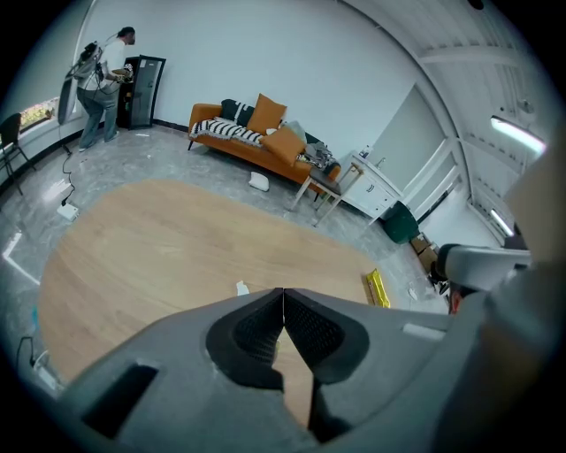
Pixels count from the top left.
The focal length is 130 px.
Prompt: Is the distance from the camera to point (307,280) smaller than the distance from the camera to point (364,257)? Answer yes or no.
Response: Yes

Prompt: Point (351,120): more than 20 inches from the lens or not? Answer yes or no.
Response: Yes

Prompt: In the actual world, point (285,119) is how far from point (348,248)? Round it.
Response: 73 inches

Prompt: what is distance between point (253,281) and point (307,280)
Round it.
Response: 5 inches

Prompt: If I'm looking through this camera, how far away is point (253,281)? Round it.
Response: 9 inches

